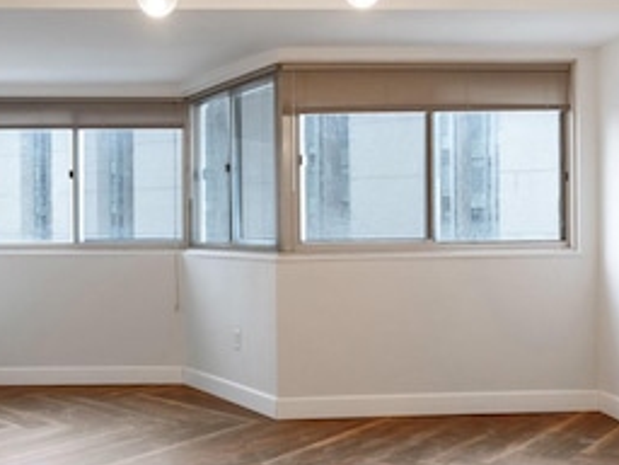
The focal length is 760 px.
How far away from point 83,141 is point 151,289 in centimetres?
123

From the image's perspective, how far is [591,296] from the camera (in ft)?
15.6

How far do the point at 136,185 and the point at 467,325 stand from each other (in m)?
2.64

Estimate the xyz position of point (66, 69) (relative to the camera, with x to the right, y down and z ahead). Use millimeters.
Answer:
(-1637, -1093, 5006)

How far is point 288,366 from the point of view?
15.0ft

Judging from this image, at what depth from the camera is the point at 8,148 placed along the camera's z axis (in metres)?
5.63

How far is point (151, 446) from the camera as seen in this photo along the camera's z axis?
3.94 m

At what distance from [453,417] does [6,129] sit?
3.78 m

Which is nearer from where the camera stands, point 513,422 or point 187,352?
point 513,422

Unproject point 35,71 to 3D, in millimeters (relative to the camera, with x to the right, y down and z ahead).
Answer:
(-1870, -1090, 5058)

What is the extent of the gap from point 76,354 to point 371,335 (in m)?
2.28

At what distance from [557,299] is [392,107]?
1555mm

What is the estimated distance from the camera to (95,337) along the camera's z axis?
5.51 m

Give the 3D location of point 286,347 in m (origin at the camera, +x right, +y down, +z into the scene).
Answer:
(-0.15, 0.69, 4.56)

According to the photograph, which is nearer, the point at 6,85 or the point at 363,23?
the point at 363,23

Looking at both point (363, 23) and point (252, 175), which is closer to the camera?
point (363, 23)

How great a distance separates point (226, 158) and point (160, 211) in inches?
30.3

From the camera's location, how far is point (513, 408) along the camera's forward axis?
470 cm

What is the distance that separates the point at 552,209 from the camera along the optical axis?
491cm

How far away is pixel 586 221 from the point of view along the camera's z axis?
478 centimetres

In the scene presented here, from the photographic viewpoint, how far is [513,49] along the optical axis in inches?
185
